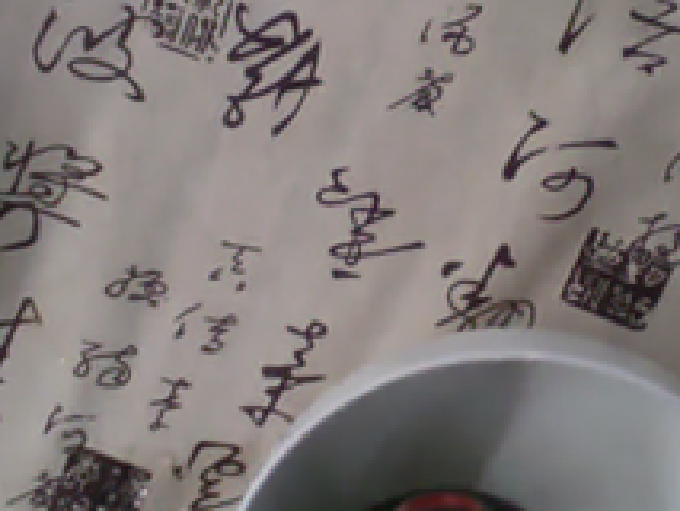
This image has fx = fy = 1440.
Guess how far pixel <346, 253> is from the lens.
496 millimetres.

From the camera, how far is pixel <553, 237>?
485 millimetres.

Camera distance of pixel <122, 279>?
509 millimetres.

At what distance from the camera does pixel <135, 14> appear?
484 millimetres.

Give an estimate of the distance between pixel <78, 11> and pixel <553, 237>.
176 millimetres.

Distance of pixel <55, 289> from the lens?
514 millimetres.

